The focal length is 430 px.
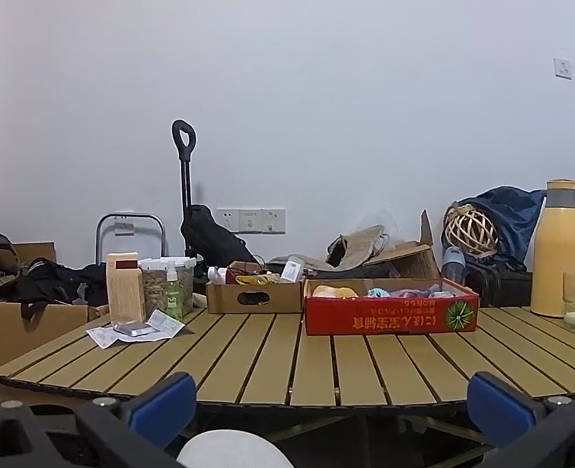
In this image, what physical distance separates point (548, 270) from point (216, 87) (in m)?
1.275

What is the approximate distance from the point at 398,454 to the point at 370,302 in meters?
0.278

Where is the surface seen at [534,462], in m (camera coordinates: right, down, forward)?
(0.044, 0.041, 0.060)

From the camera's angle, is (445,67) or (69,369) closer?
(69,369)

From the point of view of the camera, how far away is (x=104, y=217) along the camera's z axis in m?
1.556

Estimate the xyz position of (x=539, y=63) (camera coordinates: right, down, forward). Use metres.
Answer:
(1.011, -0.734, 1.435)

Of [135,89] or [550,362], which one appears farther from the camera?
[135,89]

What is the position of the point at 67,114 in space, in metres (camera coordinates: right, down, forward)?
(-0.925, -0.510, 1.565)

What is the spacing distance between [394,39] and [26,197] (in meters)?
1.626

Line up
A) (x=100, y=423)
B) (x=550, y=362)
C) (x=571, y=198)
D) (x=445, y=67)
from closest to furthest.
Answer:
1. (x=100, y=423)
2. (x=550, y=362)
3. (x=571, y=198)
4. (x=445, y=67)

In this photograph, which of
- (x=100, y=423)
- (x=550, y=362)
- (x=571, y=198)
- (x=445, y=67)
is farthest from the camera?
(x=445, y=67)

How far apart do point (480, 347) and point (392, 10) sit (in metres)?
1.368

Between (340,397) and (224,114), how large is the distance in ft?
4.168

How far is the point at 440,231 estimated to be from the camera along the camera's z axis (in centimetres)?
147.6

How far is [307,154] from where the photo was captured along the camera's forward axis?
1515 millimetres

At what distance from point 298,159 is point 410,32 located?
0.669 m

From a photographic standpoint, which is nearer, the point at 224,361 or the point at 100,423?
the point at 100,423

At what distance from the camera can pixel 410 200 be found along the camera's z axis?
1.487 m

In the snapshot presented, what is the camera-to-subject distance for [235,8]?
151.8cm

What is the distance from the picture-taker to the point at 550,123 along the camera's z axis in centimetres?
143.5

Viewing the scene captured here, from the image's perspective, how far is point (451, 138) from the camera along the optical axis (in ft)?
4.827

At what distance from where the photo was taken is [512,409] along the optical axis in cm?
9.5

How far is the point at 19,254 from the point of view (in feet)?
5.011
